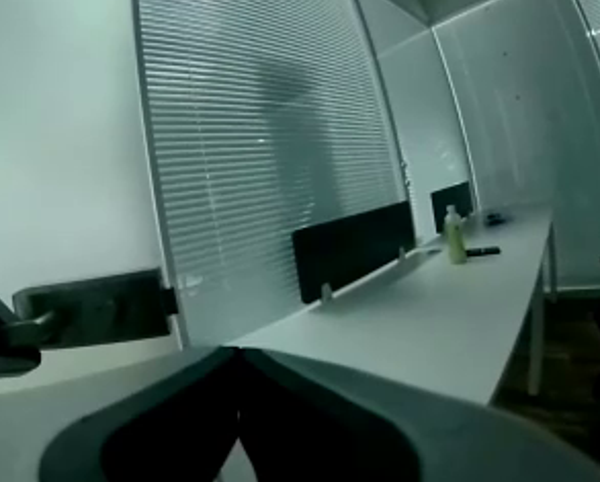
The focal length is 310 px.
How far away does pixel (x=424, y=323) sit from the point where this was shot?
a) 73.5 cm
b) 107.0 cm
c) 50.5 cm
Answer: a
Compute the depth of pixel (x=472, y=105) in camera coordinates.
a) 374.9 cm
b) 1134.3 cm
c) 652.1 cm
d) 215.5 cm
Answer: d
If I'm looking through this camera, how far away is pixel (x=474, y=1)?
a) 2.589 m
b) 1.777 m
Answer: b
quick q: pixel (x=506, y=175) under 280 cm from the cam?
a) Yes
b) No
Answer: a
